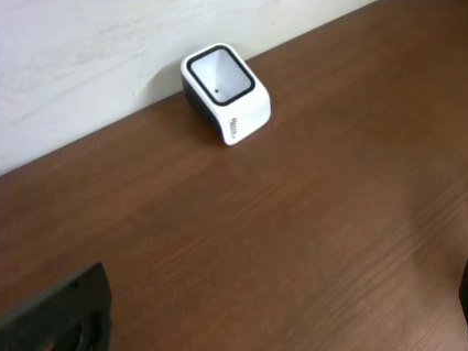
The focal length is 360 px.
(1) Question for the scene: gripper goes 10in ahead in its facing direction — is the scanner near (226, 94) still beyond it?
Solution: yes
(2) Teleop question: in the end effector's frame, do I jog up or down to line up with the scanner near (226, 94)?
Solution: down
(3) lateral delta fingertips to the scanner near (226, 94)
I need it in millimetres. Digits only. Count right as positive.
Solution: -86
